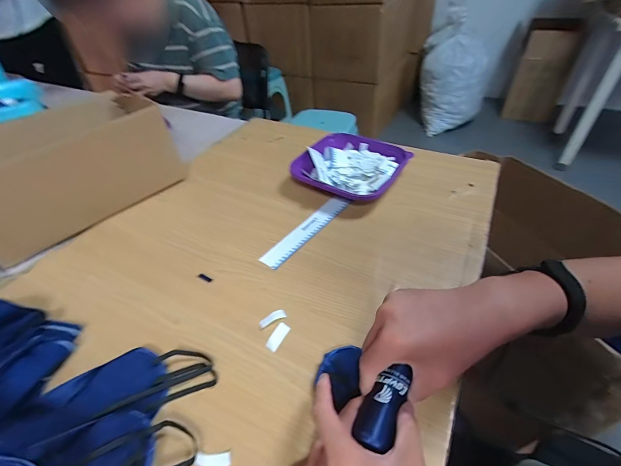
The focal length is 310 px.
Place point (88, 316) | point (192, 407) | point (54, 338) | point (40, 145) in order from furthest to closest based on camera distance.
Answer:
point (40, 145)
point (88, 316)
point (54, 338)
point (192, 407)

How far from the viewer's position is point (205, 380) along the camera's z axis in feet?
1.115

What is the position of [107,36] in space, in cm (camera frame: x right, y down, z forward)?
(-71.8, -69.7, 110.7)

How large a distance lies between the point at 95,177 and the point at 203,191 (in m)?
0.172

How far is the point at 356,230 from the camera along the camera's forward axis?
1.650 feet

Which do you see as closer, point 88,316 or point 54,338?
point 54,338

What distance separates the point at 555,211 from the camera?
3.244ft

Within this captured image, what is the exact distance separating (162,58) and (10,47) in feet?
2.537

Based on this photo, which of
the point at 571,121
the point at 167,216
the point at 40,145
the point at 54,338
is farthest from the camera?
the point at 571,121

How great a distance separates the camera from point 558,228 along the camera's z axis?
3.318 ft

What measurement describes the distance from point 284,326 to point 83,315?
0.862 ft

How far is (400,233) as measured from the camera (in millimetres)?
495

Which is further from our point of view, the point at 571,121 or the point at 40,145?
the point at 571,121

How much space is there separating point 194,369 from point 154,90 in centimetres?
101.0

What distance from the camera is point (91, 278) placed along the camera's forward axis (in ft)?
1.483

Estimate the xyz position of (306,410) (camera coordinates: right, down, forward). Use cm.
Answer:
(-0.4, 17.9, 31.4)

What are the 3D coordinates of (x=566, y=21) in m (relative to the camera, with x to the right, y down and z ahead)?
(1.622, -1.338, 1.978)

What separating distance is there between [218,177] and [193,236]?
6.50 inches

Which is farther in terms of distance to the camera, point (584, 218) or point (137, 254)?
point (584, 218)

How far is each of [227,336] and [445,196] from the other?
42.7 centimetres

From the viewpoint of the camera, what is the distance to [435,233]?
1.616 feet

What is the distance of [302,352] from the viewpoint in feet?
1.181

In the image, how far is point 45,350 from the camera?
35.1 centimetres
